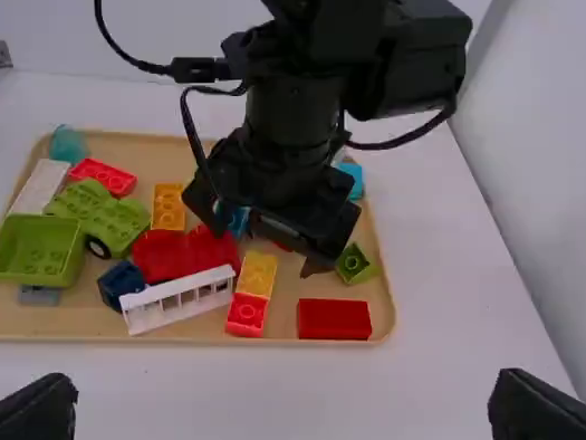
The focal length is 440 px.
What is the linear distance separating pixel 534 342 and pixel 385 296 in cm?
15.8

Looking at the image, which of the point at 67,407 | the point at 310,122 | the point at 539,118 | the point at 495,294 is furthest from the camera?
the point at 539,118

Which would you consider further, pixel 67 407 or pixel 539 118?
pixel 539 118

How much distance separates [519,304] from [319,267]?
0.27m

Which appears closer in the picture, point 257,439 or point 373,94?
point 373,94

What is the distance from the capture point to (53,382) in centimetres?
8.5

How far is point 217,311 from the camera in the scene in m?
0.40

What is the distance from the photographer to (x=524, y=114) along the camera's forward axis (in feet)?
1.81

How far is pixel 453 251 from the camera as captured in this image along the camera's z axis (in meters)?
0.51

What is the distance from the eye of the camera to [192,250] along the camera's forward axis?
0.40 metres

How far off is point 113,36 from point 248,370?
18.47 inches

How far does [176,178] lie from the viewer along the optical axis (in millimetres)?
502

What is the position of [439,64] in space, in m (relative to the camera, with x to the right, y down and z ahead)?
(0.085, -0.090, 0.259)

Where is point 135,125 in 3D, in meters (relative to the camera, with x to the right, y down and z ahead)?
(-0.202, -0.121, 0.559)

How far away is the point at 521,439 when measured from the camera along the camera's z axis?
0.271 ft

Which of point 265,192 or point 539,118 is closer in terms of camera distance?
point 265,192

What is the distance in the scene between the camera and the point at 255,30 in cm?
24.1

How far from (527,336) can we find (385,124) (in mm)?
349

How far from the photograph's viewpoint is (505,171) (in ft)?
1.90

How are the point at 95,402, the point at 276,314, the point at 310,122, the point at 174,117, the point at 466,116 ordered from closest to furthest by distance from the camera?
the point at 310,122 → the point at 95,402 → the point at 276,314 → the point at 174,117 → the point at 466,116

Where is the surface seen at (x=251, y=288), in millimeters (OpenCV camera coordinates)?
(-37, 62, 394)

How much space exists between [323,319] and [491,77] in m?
0.45

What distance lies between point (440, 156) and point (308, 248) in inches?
14.96
